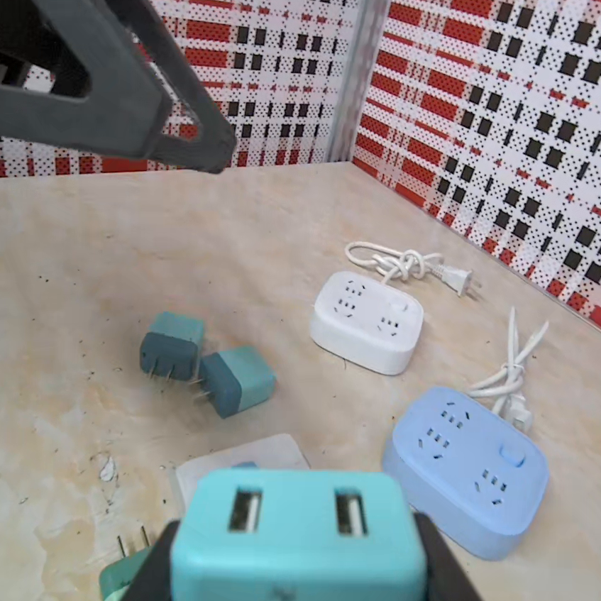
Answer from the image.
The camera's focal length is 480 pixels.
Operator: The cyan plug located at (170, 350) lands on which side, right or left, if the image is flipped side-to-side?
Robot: right
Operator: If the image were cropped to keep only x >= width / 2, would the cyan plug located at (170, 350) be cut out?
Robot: yes
